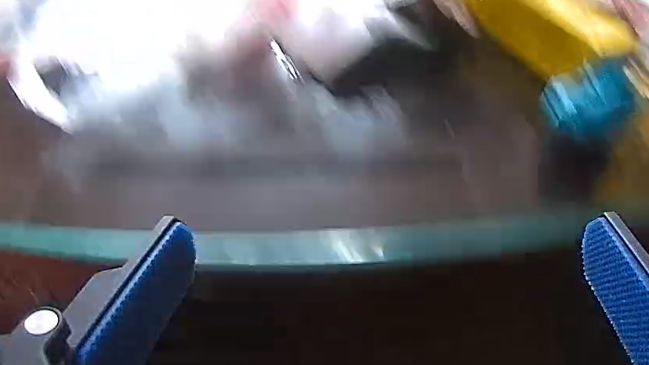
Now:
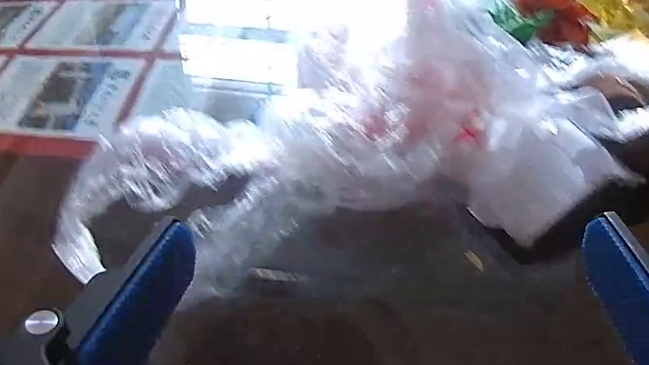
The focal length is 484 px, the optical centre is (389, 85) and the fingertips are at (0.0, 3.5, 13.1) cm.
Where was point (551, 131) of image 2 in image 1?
[347, 7]
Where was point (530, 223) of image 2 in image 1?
[330, 69]
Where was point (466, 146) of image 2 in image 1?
[282, 20]
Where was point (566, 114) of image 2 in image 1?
out of view
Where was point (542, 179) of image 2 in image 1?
[338, 39]
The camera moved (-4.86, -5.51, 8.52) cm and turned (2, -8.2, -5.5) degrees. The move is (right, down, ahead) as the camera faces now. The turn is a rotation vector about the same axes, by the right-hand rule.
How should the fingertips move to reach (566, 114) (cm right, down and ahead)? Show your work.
In image 1: out of view, so can't triangulate
Estimated depth ≈ 17.9 cm
Right of the camera ≈ 6.8 cm
Down from the camera ≈ 1.1 cm
Offset = (right, down, depth) − fingertips = (6.8, 1.1, 17.9) − (0.0, 3.5, 13.1) = (6.8, -2.4, 4.8) cm
Between the fingers? no
